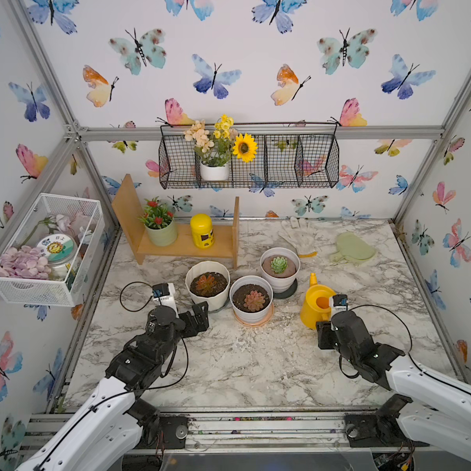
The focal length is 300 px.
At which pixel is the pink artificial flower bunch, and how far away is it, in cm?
(18, 261), 59.5 cm
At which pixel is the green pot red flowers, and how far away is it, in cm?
(161, 229), 97.4 cm
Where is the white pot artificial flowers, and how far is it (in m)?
(216, 146), 0.876 m
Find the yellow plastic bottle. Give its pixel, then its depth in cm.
(202, 228), 98.3 cm
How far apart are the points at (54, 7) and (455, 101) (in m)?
1.118
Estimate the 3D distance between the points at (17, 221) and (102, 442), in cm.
51.9
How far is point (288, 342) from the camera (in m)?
0.908
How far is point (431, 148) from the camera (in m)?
0.999
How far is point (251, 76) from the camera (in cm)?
85.1
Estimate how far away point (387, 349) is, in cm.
63.7
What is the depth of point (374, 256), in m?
1.109
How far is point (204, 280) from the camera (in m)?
0.924
